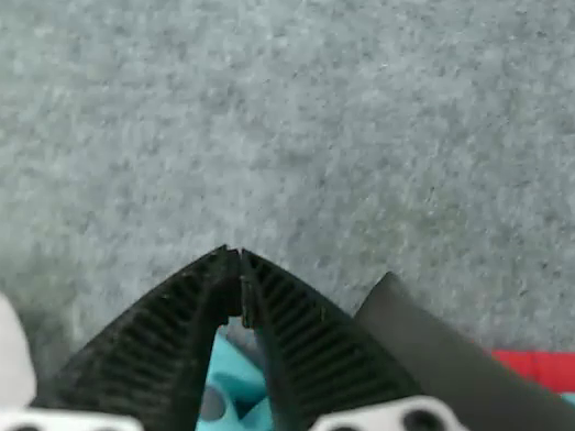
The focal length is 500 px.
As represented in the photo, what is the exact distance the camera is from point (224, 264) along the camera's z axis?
12.2 cm

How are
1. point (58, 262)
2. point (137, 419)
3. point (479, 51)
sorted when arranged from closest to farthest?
point (137, 419)
point (58, 262)
point (479, 51)

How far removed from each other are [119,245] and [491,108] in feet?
0.469

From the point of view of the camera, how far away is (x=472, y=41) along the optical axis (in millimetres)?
186

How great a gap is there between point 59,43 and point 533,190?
17.7 centimetres

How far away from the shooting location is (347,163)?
0.178 metres

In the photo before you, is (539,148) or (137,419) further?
(539,148)

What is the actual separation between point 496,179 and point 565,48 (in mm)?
58

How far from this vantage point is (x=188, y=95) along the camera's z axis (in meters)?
0.167

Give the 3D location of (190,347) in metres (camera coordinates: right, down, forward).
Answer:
(-0.018, 0.025, 0.095)

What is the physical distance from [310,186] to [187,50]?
6.3 cm

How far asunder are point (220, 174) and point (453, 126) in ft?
0.288

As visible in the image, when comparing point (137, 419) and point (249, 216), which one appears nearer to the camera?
point (137, 419)

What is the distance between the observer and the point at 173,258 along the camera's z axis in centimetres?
16.7

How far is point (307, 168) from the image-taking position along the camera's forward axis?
17.5 cm

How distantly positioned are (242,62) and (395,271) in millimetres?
92

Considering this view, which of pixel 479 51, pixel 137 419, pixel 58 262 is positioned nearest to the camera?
pixel 137 419

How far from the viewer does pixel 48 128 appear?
0.526ft

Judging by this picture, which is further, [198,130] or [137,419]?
[198,130]

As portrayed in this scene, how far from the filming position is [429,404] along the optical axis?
81mm

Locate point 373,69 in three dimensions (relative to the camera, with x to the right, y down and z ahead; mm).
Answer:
(31, -52, 179)

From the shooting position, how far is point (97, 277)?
16.3 centimetres

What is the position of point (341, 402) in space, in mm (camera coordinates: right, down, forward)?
(9, 31, 84)
